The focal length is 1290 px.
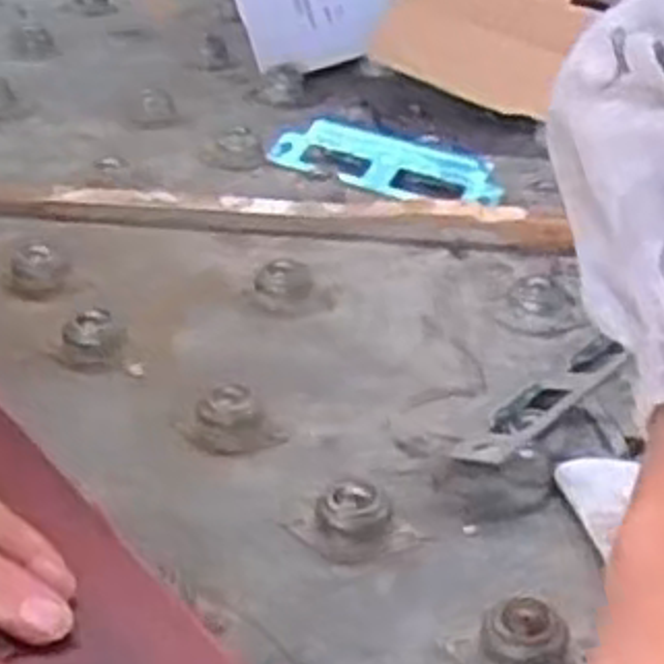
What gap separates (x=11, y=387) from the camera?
0.543 m

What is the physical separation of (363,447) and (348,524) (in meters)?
0.063

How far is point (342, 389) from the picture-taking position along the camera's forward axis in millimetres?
536

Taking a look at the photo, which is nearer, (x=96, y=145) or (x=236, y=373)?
(x=236, y=373)

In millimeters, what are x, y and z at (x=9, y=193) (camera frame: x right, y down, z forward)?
(-173, -75, 696)

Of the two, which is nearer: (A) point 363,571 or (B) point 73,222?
(A) point 363,571

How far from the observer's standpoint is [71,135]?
772mm

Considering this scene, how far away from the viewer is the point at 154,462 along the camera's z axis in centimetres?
49.7

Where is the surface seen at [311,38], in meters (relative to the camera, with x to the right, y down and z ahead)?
(-0.014, -0.189, 0.814)

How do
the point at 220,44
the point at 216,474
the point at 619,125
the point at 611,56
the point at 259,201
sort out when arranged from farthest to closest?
the point at 220,44 → the point at 259,201 → the point at 216,474 → the point at 611,56 → the point at 619,125

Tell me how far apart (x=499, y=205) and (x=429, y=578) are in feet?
0.857

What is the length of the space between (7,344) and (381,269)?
0.175 metres

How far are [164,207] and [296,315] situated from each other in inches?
4.62

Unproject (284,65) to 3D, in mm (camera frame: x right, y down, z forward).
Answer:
(-31, -172, 817)

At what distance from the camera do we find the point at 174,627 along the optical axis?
0.378 m

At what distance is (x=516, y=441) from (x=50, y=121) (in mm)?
448

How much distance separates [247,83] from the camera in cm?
82.4

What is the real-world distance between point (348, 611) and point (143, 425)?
129mm

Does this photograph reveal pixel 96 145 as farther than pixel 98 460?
Yes

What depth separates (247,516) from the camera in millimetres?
472

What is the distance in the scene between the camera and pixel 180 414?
521mm

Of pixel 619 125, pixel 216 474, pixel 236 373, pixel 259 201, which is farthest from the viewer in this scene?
pixel 259 201

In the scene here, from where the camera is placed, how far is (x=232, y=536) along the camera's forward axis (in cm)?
46.2
